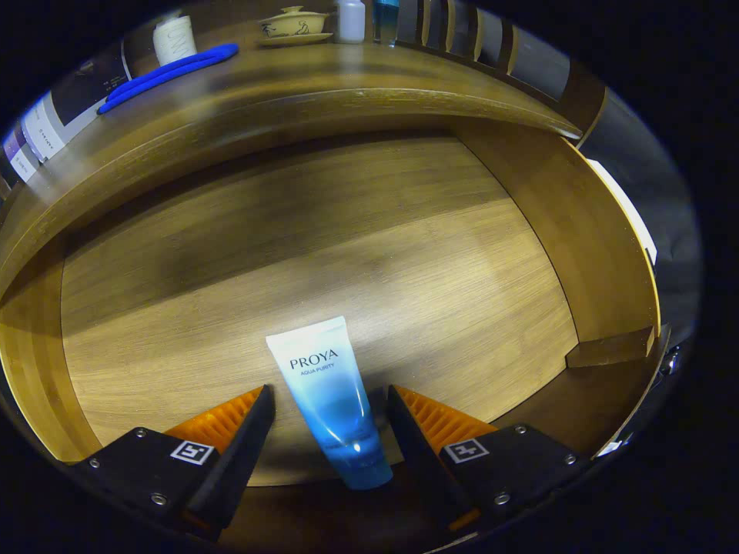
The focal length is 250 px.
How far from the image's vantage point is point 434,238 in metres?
0.182

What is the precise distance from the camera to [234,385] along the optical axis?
0.130 meters

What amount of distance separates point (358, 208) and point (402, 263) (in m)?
0.057

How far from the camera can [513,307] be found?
0.572 feet

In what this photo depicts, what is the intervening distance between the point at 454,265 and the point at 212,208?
0.635ft

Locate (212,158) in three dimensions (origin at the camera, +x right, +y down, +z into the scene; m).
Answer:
(-0.134, -0.127, 0.171)

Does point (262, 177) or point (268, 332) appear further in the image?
point (262, 177)

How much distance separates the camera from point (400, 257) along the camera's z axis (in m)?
0.174

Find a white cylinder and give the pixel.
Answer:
(174, 38)

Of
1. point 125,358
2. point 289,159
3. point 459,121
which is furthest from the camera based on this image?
point 459,121

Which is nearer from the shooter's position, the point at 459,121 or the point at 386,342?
the point at 386,342

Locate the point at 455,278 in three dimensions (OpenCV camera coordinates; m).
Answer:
(0.062, 0.000, 0.174)

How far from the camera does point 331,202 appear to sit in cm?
18.0

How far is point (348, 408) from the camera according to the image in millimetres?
117

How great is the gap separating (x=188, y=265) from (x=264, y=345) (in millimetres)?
89

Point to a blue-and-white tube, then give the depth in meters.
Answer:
[329,400], 0.117 meters

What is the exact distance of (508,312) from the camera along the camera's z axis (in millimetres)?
173

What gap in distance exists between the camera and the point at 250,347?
0.458ft

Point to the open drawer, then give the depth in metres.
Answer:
[305,254], 0.165 metres

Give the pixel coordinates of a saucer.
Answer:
(295, 40)

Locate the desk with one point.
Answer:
(321, 77)

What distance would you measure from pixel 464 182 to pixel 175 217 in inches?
10.17

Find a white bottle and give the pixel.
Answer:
(352, 21)
